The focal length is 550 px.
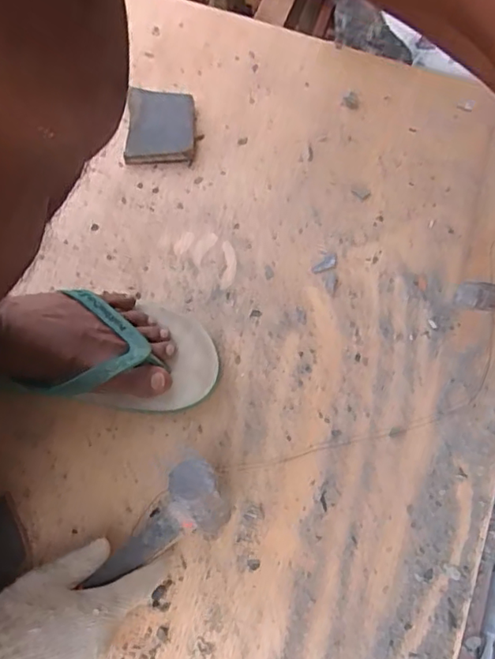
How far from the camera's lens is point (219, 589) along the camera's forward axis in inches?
18.60

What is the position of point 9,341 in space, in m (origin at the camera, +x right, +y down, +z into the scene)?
(-0.207, 0.019, 0.497)

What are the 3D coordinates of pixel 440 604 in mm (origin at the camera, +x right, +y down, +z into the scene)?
(179, 257, 458)

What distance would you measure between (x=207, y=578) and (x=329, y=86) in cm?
55.8

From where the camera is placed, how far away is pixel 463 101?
2.233ft

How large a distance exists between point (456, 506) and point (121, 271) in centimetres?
41.7

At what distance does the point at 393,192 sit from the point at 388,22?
0.654ft

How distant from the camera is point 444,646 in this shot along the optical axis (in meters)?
0.44

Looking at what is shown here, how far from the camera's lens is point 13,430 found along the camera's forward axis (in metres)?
0.54

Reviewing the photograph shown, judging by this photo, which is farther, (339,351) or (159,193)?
(159,193)

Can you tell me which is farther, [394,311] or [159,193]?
[159,193]

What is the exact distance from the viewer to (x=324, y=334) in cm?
57.1

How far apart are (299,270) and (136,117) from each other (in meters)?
0.25

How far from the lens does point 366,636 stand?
0.45 metres

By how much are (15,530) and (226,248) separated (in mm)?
355

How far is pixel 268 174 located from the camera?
64.7cm

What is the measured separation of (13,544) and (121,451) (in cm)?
12.9

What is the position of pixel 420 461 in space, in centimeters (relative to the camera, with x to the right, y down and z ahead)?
(17.2, 13.5, 51.4)

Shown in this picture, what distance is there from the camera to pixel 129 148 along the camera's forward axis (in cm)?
65.3

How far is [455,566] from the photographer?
47.1cm
